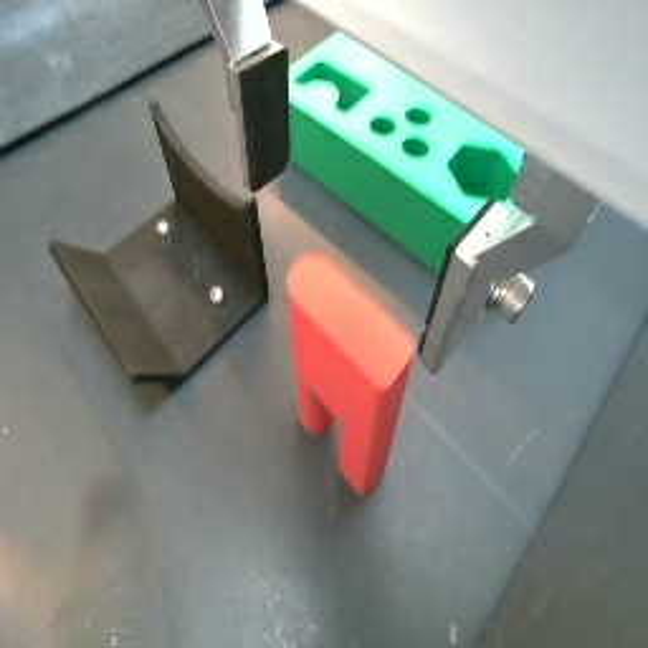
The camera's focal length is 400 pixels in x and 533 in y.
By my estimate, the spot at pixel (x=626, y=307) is 30 cm from the camera.
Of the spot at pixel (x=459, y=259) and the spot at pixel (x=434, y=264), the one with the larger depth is the spot at pixel (x=434, y=264).
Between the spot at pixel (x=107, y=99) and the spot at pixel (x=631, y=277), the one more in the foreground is the spot at pixel (x=631, y=277).
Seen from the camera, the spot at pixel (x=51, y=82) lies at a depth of 40 cm.
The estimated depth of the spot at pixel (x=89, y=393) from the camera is 27 cm.
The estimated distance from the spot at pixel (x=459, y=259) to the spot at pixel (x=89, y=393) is 26 cm.
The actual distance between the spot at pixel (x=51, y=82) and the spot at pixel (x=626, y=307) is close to 55 cm.
